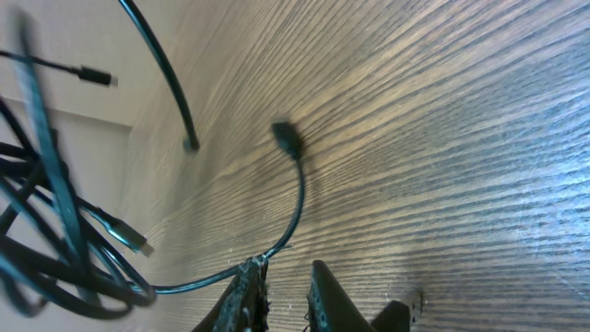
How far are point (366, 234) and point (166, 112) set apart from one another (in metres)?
0.522

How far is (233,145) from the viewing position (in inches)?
12.08

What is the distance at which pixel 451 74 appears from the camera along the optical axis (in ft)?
0.440

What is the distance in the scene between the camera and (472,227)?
0.119 meters

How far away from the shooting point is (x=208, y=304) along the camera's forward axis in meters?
0.304

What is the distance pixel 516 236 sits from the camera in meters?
0.107

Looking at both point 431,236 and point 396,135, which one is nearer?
point 431,236

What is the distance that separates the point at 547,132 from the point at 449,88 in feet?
0.138

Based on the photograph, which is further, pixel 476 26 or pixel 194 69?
pixel 194 69

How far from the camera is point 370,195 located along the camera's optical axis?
16.1 cm

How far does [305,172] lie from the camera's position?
0.682 ft

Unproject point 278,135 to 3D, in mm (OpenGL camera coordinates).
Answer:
(-10, 23, -232)

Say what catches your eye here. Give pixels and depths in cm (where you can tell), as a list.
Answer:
- small plug [283,136]: 22.5 cm
- loose plug [97,76]

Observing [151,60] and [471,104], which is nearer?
[471,104]

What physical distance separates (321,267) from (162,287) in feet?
1.305

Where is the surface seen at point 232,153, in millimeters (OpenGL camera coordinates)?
(-61, 11, -306)

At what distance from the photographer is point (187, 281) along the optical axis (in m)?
0.361

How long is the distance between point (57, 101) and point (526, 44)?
972 millimetres
